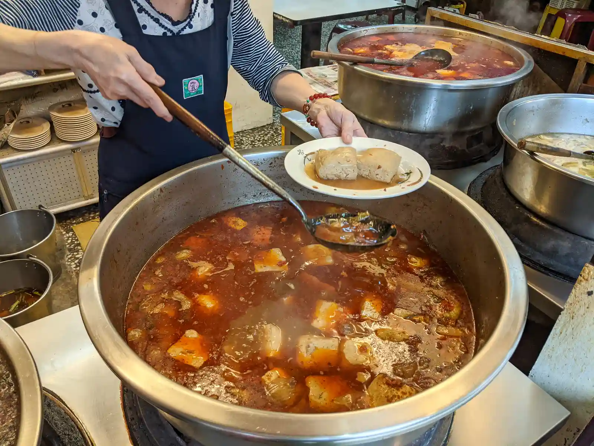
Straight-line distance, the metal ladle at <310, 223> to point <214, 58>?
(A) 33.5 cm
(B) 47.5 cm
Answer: (A) 33.5 cm
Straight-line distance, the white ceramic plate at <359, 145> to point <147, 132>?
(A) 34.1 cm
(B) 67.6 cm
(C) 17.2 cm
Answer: (A) 34.1 cm
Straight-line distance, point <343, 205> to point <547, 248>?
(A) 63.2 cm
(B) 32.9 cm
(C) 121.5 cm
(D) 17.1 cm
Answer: (B) 32.9 cm
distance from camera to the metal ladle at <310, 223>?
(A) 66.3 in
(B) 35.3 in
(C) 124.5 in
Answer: (B) 35.3 in
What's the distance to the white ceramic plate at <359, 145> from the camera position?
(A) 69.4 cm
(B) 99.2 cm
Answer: (B) 99.2 cm
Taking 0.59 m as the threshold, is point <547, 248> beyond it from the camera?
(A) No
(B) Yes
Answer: (B) Yes
